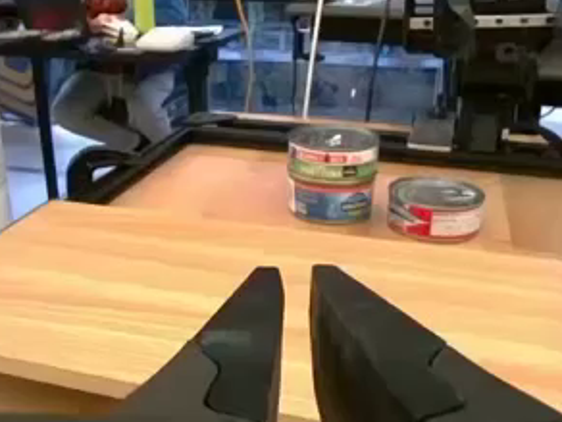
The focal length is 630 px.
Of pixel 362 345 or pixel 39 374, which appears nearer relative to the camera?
pixel 362 345

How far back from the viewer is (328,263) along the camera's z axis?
0.426m

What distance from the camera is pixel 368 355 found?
0.073m

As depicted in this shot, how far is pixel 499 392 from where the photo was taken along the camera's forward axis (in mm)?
64

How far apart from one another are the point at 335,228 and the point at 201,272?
20.5cm

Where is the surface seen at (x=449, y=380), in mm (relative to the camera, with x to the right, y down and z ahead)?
(17, 17, 66)

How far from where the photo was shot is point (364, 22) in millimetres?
1125

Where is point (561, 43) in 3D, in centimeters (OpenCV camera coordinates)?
(23.2, -14.0, 52.9)

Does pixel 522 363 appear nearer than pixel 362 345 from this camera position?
No

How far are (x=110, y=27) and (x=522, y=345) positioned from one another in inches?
87.15

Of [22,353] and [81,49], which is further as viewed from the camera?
[81,49]

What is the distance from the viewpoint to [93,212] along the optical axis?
0.494 m

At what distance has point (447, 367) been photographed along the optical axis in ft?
0.225

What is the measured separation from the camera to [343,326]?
83 millimetres

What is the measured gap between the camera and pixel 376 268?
16.54 inches

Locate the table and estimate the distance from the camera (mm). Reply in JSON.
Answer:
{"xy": [166, 52], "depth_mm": 2170}

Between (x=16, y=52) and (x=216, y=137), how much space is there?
1.670 metres

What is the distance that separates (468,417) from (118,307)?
13.04 inches
